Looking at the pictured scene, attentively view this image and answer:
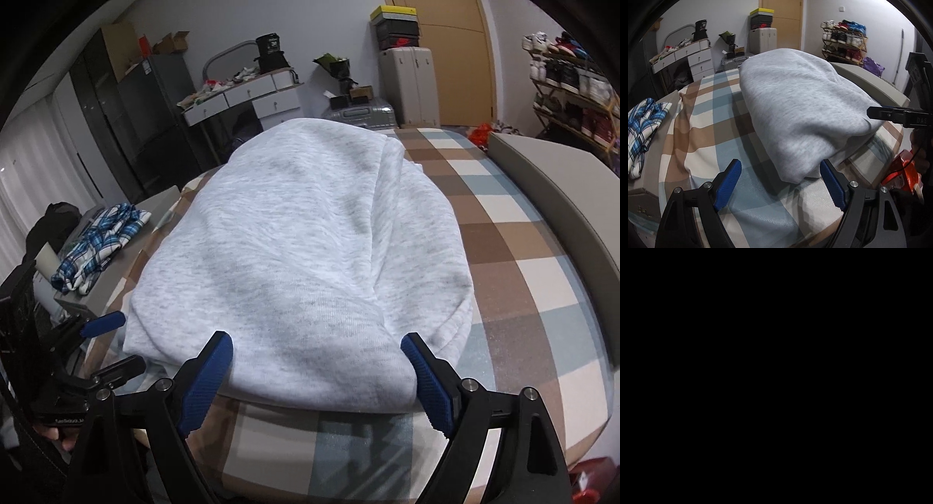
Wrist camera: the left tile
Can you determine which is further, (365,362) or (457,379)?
(365,362)

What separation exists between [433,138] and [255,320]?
0.56 meters

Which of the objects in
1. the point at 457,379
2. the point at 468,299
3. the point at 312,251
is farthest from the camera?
the point at 312,251

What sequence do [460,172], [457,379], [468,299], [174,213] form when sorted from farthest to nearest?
[174,213]
[460,172]
[468,299]
[457,379]

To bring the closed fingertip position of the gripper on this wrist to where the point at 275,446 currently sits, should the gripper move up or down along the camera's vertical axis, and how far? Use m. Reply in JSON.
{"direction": "down", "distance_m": 0.084}

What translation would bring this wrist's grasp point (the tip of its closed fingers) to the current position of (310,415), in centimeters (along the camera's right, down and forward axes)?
(-0.5, 6.3, 1.3)

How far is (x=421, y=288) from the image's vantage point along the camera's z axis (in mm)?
146

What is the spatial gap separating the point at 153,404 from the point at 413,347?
111mm

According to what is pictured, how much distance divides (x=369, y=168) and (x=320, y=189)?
0.160 ft

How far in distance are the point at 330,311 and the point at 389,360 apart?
3.8 centimetres

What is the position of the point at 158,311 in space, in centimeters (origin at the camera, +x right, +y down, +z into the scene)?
(-11.3, 3.0, 14.3)

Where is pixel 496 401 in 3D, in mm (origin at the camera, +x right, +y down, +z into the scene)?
(68, 49, 62)

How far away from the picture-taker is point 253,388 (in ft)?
0.38

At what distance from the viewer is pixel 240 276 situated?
0.470 ft

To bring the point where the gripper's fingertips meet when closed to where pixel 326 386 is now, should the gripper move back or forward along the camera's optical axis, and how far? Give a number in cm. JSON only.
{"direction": "back", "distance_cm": 2.2}

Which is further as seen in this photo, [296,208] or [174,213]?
[174,213]

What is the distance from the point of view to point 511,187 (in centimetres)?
27.5

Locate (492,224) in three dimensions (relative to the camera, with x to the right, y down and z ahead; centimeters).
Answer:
(21.8, -5.6, 23.7)

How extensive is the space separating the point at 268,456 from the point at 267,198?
0.20 meters

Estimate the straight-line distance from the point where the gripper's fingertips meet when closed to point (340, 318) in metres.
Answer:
0.02

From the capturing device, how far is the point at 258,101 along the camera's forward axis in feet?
4.58

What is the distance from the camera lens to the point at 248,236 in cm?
16.2

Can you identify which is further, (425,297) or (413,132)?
(413,132)

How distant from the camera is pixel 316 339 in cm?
11.1

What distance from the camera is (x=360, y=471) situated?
11.0 cm

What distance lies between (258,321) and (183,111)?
2085 mm

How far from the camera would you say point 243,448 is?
13.3cm
